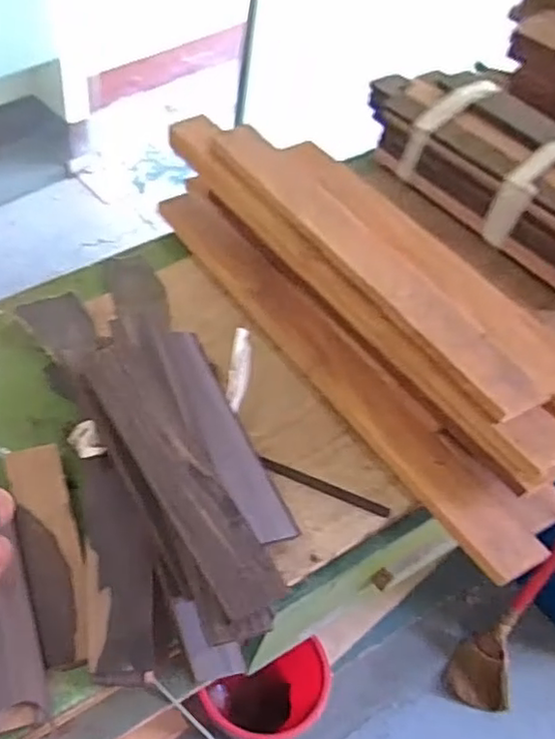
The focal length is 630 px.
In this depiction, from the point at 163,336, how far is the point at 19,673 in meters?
0.338

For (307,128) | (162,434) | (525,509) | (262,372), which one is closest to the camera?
(162,434)

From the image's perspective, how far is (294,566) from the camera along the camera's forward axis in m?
0.550

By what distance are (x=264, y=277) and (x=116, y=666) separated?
18.95 inches

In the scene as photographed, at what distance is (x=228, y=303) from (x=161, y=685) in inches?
17.18

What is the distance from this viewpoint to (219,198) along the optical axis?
82.7 centimetres

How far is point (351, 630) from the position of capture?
1.499 m

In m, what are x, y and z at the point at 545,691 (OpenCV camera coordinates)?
(0.630, 0.777, 1.529)

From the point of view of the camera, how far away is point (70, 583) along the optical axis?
0.494 m

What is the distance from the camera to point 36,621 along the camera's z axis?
1.540 feet

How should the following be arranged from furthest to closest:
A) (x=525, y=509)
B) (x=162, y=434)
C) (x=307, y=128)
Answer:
1. (x=307, y=128)
2. (x=525, y=509)
3. (x=162, y=434)

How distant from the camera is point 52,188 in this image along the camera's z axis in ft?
8.875

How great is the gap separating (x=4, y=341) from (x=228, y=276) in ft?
0.878

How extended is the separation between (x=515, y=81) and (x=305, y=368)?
1.955 ft

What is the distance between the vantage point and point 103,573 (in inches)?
19.27

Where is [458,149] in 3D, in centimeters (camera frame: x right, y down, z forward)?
(19.3, -23.5, 89.8)

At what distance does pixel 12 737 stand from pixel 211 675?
0.542 feet

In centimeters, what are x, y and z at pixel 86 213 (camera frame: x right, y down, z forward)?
(-82.0, -61.8, 276.7)

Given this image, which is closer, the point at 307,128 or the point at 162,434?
the point at 162,434

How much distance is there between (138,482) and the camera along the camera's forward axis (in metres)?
0.526

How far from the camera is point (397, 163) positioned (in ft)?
3.137

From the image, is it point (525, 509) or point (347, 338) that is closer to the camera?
point (525, 509)
